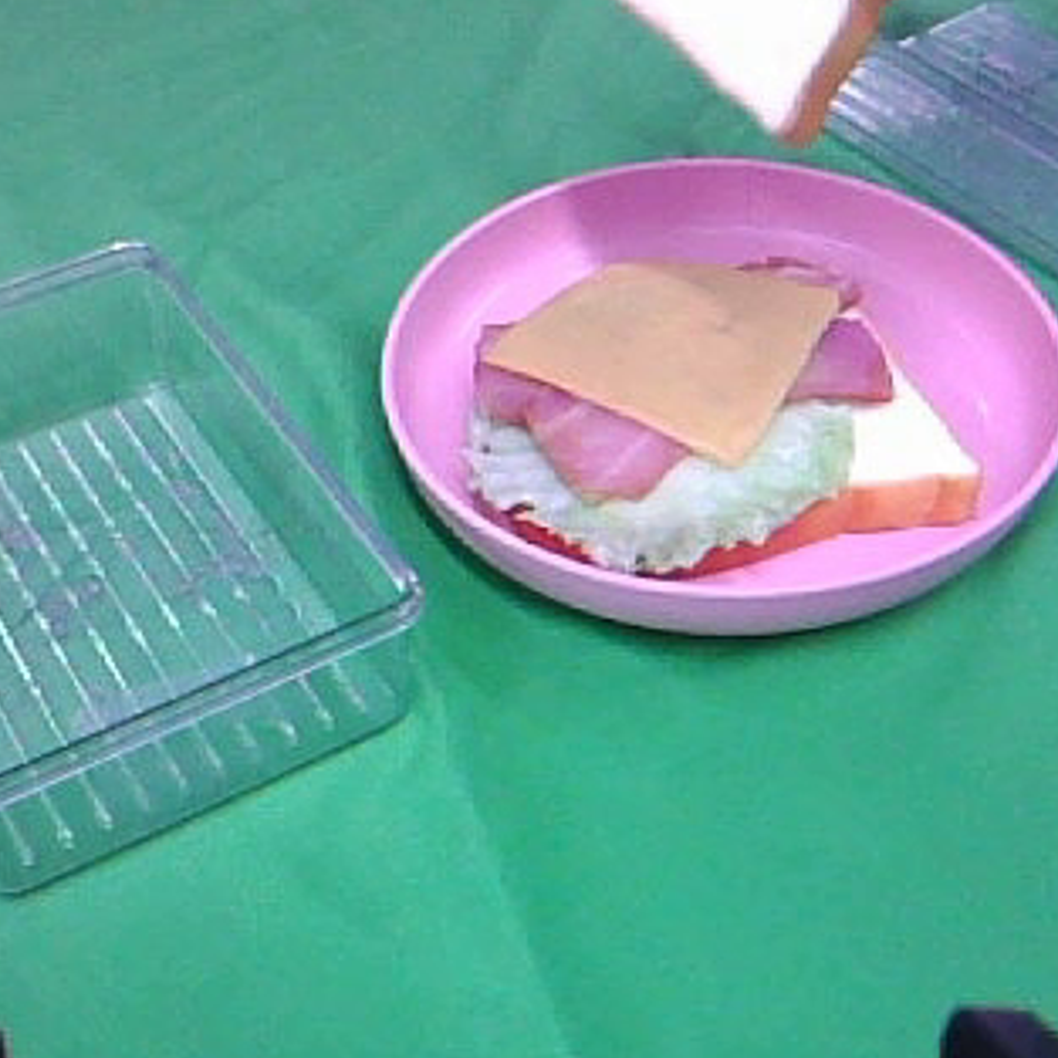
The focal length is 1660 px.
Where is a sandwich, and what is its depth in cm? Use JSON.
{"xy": [681, 417], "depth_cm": 47.8}
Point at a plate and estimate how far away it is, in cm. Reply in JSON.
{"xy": [958, 312], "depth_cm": 54.4}
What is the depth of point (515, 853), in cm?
43.2
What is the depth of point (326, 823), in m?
0.441
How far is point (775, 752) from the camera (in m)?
0.451
